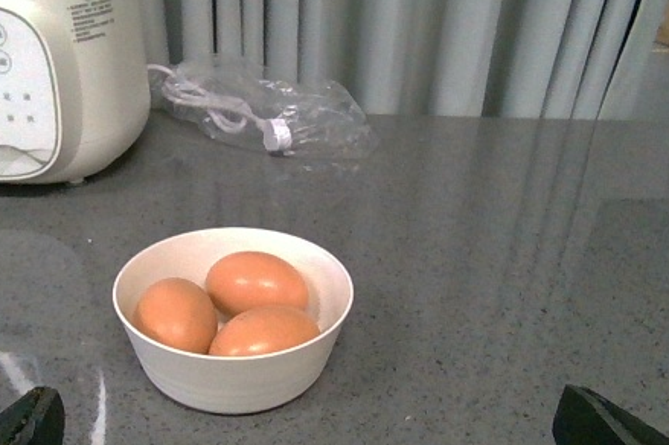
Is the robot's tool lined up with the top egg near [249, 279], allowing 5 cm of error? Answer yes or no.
No
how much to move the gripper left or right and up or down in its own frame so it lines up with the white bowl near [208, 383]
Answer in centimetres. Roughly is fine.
Left by 3 cm / down by 11 cm
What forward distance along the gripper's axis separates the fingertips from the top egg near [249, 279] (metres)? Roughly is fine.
0.20 m
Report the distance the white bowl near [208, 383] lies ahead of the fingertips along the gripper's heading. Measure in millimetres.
132 mm
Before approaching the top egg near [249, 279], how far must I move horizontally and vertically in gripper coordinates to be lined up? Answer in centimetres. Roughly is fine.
Left by 1 cm / down by 10 cm
